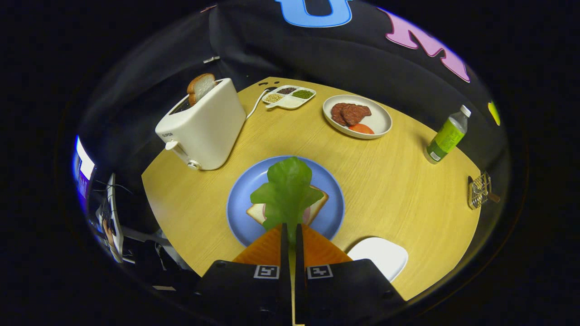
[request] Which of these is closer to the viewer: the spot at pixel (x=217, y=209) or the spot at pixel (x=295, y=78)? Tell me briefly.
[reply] Going with the spot at pixel (x=217, y=209).
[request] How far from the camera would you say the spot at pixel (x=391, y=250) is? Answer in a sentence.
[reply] It's about 6.9 inches away.
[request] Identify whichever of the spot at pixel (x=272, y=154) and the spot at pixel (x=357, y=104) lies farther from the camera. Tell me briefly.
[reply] The spot at pixel (x=357, y=104), I'd say.
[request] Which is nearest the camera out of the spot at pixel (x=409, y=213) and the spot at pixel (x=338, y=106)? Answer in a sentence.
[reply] I'd say the spot at pixel (x=409, y=213).
